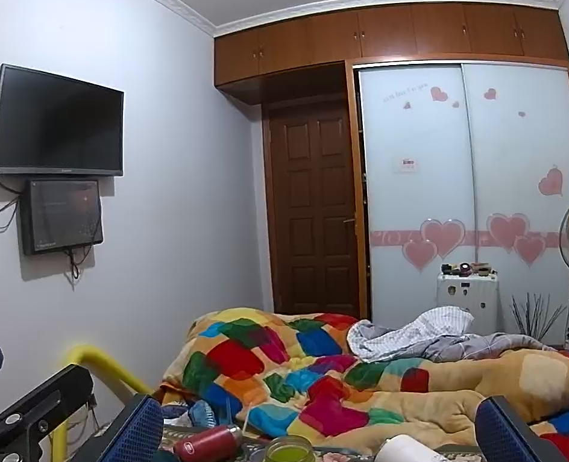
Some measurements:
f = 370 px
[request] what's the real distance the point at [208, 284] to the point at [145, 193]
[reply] 0.85 metres
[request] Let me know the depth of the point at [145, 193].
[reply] 1.98 metres
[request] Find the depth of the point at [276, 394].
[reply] 1.00 metres
